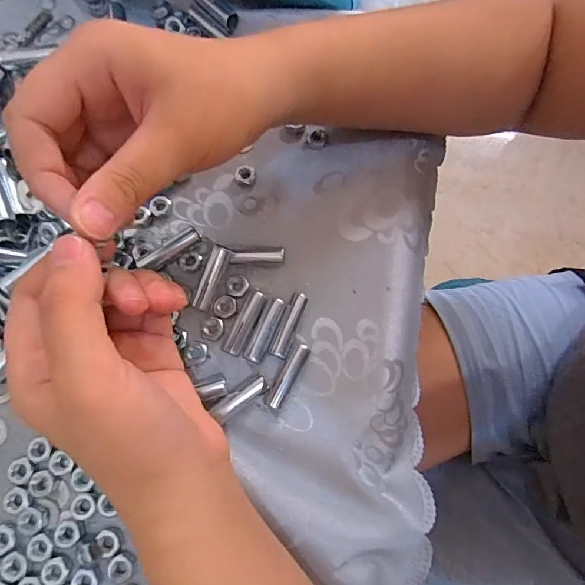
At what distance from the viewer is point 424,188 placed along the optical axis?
28.5 cm

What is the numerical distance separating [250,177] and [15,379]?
6.92 inches

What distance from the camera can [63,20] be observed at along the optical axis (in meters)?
0.316

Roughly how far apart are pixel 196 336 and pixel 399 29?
0.200 meters

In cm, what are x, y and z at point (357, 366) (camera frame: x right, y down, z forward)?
(3.9, 4.3, 24.3)

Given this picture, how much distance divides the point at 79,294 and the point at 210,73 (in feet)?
0.329

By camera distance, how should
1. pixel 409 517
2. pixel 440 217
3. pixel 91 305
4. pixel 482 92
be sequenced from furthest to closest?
pixel 440 217 > pixel 482 92 > pixel 409 517 > pixel 91 305

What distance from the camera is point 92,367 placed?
0.137m

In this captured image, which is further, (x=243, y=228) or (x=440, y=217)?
(x=440, y=217)

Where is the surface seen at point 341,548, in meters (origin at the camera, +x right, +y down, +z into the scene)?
(0.026, 0.134, 0.214)

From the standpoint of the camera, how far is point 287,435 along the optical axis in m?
0.232

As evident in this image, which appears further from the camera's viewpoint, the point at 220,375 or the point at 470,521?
the point at 470,521

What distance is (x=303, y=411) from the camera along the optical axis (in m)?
0.236

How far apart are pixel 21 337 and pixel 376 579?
207 mm

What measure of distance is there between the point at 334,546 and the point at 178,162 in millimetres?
201

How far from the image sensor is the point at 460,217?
1060mm

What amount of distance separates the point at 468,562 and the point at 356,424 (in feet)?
0.911

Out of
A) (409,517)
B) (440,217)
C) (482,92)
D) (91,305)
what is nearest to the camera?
(91,305)

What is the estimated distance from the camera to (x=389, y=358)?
0.246 m

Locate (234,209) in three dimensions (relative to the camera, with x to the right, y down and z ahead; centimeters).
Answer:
(-3.7, -5.3, 27.3)

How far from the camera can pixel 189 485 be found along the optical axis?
0.158 m

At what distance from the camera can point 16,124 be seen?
6.14 inches

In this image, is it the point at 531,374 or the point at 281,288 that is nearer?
the point at 281,288
